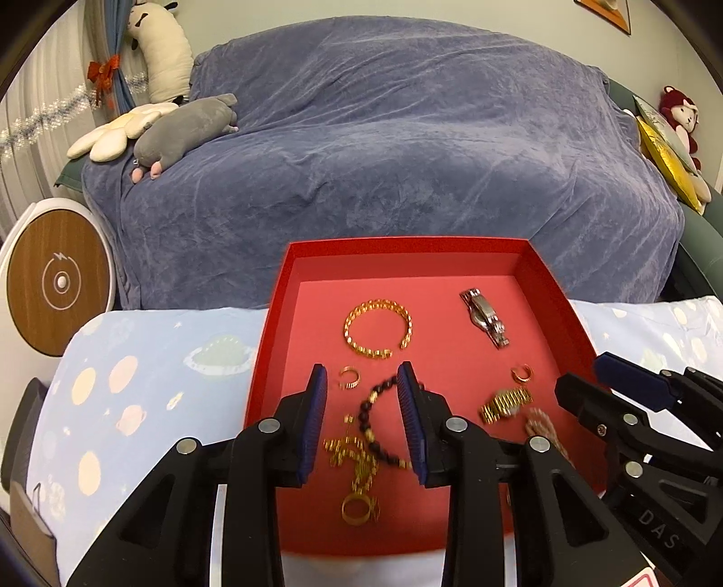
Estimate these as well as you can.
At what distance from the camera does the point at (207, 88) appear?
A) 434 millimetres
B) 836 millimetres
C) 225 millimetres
B) 836 millimetres

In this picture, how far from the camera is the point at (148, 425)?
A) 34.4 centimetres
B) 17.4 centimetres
B) 17.4 centimetres

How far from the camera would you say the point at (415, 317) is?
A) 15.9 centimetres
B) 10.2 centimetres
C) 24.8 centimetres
C) 24.8 centimetres

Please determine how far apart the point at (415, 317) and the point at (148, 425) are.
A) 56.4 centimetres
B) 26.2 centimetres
B) 26.2 centimetres

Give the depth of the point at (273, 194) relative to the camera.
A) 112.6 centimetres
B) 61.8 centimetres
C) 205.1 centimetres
B) 61.8 centimetres

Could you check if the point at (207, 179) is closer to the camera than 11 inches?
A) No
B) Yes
A) No

